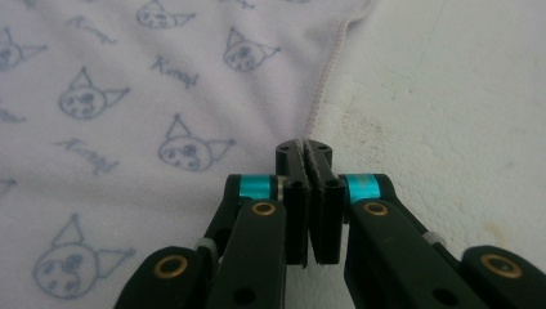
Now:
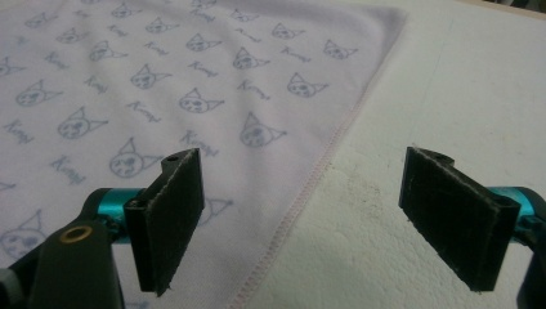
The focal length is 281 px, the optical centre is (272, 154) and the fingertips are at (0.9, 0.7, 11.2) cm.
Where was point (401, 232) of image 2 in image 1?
[406, 179]
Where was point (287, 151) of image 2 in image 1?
[285, 70]
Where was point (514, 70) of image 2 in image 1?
out of view
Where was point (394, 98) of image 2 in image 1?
[405, 12]
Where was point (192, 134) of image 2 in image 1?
[164, 61]
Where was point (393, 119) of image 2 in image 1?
[402, 38]
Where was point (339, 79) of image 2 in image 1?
out of view
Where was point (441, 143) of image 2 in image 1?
[459, 69]
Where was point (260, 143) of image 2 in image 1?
[251, 65]
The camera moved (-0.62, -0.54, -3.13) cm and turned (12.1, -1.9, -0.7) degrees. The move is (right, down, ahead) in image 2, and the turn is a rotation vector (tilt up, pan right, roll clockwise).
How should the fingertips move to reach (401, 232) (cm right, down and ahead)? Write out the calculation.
Same point in image 1: (406, 179)
Lens distortion: small
Corrected for the turn = (406, 179) rotated by (-12.1, 1.9, 0.7) degrees = (423, 244)
Shift in x = 423 - 401 = 22 px
Pixels from centre = 423 - 272 = 151 px
Depth = (focal length · move right - pixels from centre · move ahead) / shift = (281 · (-0.62) - 151 · (-3.13)) / 22 = (-174.22 - (-472.63)) / 22 = 298.41 / 22 = 13.6 cm
Right of the camera = (x - centre x) · depth / focal length = (401 - 272) · 13.6 / 281 = 6.2 cm
Down from the camera = (y - centre y) · depth / focal length = (232 - 154) · 13.6 / 281 = 3.8 cm
Offset = (right, down, depth) - fingertips = (6.2, 3.8, 13.6) - (0.9, 0.7, 11.2) = (5.3, 3.1, 2.4) cm
Between the fingers? no
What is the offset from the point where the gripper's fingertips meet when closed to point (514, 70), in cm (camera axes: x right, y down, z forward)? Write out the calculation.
Same point in image 1: out of view, so can't triangulate
Depth ≈ 23.0 cm
Right of the camera ≈ 20.0 cm
Down from the camera ≈ -7.0 cm
Offset = (right, down, depth) - fingertips = (20.0, -7.0, 23.0) - (0.9, 0.7, 11.2) = (19.1, -7.7, 11.8) cm
Between the fingers? no
